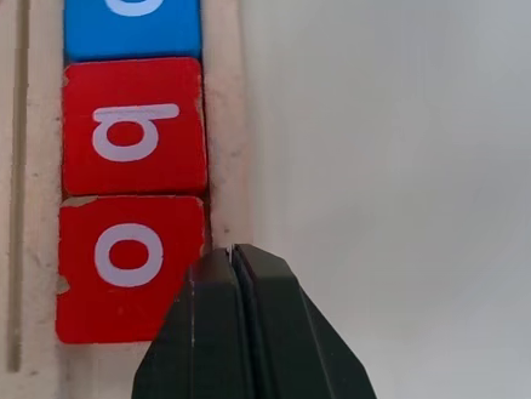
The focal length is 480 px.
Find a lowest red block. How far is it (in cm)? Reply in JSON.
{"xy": [126, 248], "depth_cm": 10.0}
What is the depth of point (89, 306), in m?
0.098
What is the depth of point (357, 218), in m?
0.113
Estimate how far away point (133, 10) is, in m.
0.112
